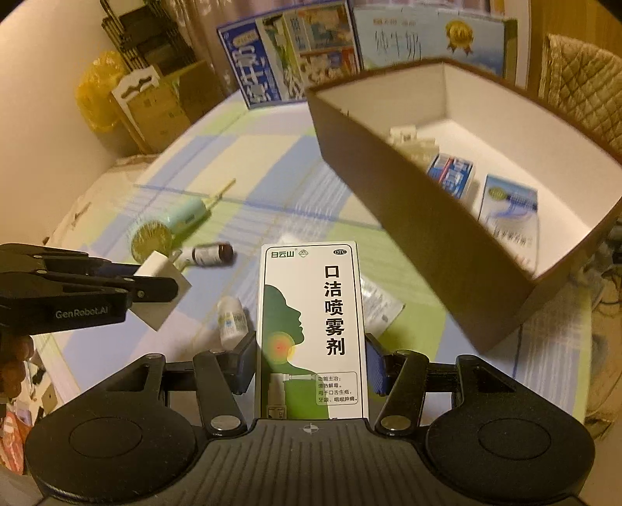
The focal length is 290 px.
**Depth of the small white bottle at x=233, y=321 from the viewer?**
25 centimetres

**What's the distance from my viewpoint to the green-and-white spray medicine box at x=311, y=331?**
13 centimetres

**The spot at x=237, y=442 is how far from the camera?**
5 centimetres

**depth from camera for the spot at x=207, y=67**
105 centimetres

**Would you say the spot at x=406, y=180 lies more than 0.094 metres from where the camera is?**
yes

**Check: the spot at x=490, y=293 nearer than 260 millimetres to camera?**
yes

